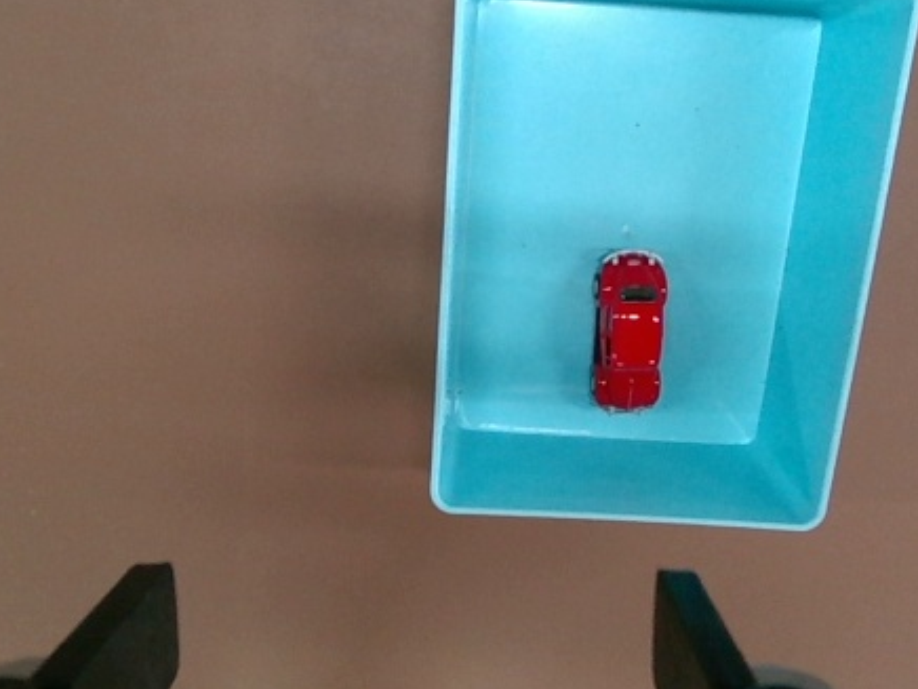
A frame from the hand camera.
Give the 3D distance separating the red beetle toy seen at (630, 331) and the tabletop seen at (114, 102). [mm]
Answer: About 370 mm, straight-line.
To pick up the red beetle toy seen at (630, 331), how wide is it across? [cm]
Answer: 4.3 cm
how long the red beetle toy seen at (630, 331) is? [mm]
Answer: I'd say 108 mm.
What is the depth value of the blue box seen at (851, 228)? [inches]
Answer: Estimated at 18.7 in.
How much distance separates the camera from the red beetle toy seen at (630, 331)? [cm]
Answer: It's 52.7 cm away.
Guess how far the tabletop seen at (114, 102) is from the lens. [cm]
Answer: 53.4 cm.
